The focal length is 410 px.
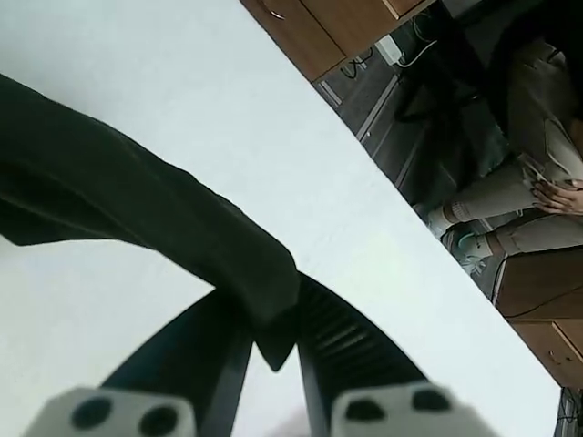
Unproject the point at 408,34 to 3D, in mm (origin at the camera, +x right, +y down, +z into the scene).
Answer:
(497, -726, 1691)

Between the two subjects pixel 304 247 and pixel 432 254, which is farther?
pixel 432 254

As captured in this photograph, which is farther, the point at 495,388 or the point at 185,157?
the point at 495,388

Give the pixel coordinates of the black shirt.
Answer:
(260,283)

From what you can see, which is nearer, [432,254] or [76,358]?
[76,358]

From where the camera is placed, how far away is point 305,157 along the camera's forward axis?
0.344 meters

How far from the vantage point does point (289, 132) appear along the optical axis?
0.339m

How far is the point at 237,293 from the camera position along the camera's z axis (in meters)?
0.117

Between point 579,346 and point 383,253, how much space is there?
56.77 inches

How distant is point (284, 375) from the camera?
298 millimetres

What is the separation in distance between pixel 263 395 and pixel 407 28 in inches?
68.23

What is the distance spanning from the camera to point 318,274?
331mm

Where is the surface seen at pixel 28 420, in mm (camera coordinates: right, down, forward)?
(-132, 106, 211)

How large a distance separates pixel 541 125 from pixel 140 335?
127.8cm

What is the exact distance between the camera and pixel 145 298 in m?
0.254

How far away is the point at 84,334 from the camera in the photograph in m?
0.232

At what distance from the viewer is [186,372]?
8.7 cm

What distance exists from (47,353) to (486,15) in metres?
1.757
